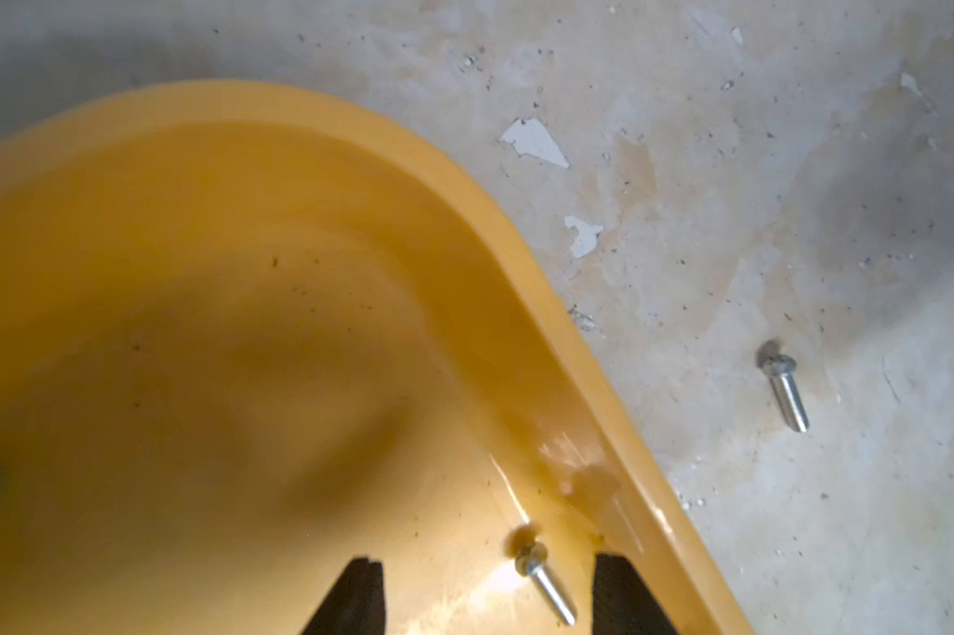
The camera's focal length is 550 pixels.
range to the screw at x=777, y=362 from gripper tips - 11.1 cm
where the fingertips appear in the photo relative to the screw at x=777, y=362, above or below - below
